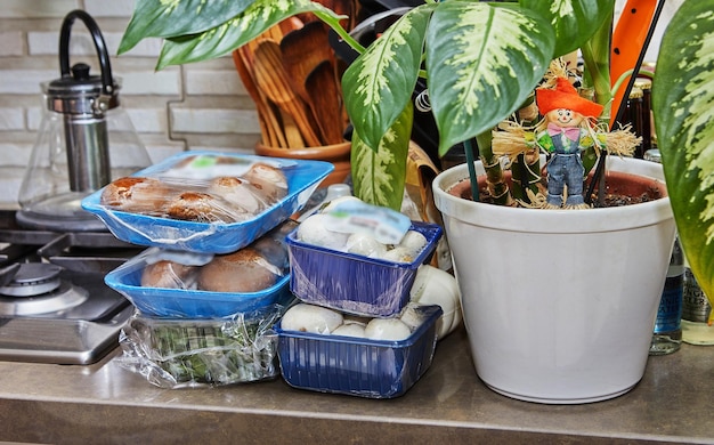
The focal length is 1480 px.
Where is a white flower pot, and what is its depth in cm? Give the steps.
Position in the image: (559, 290)
Edges: (447, 237), (650, 331)
Size in the image = sqrt((650 - 447)**2 + (331 - 237)**2) = 224 px
True size ~ 18.7 cm
Depth = focal length * true size / size in the image = 1480 * 18.7 / 224 = 123.6 cm
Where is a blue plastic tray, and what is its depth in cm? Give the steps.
Position in the image: (212, 231)
Edges: (110, 228), (333, 169)
Size in the image = sqrt((333 - 110)**2 + (228 - 169)**2) = 231 px
True size ~ 20.2 cm
Depth = focal length * true size / size in the image = 1480 * 20.2 / 231 = 129.4 cm
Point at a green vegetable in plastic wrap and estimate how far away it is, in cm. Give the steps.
Position in the image: (202, 349)
Edges: (123, 350), (276, 347)
Size in the image = sqrt((276 - 123)**2 + (350 - 347)**2) = 153 px
True size ~ 13.6 cm
Depth = focal length * true size / size in the image = 1480 * 13.6 / 153 = 131.6 cm
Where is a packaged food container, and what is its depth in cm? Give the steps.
Position in the image: (203, 200)
Edges: (84, 209), (333, 168)
Size in the image = sqrt((333 - 84)**2 + (209 - 168)**2) = 252 px
True size ~ 22.1 cm
Depth = focal length * true size / size in the image = 1480 * 22.1 / 252 = 129.8 cm
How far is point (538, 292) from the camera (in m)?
1.224
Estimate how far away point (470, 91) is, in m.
1.058
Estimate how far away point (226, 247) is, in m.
1.295
